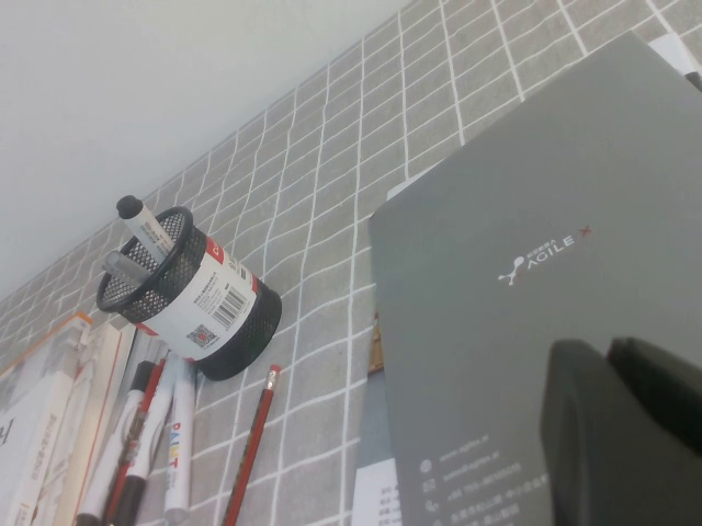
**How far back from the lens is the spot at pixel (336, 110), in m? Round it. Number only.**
0.64

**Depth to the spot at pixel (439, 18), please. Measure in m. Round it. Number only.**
0.61

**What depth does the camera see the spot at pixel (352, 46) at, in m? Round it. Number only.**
0.70

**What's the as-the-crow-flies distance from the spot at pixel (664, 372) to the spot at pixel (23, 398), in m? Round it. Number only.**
0.59

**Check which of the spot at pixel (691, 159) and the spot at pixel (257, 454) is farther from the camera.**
spot at pixel (257, 454)

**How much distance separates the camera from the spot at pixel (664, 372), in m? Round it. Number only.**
0.10

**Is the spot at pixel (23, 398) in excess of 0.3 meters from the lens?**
yes

